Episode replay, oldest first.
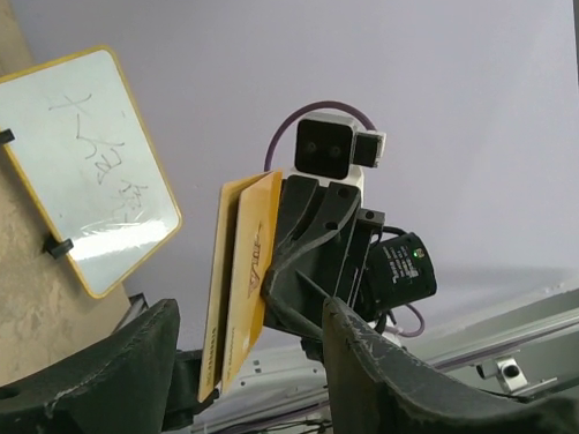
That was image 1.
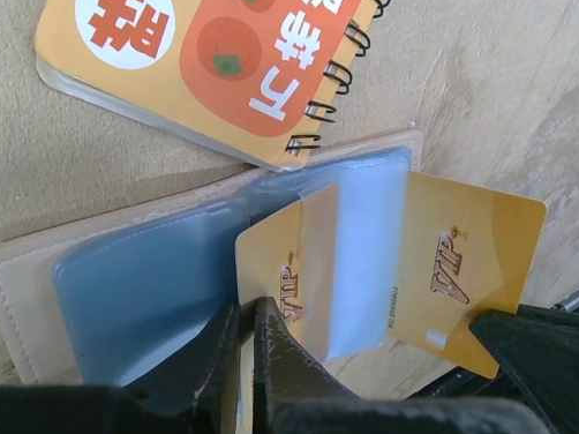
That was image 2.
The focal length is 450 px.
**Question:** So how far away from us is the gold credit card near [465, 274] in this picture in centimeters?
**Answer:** 17.7

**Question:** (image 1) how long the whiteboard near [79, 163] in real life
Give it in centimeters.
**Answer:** 29.2

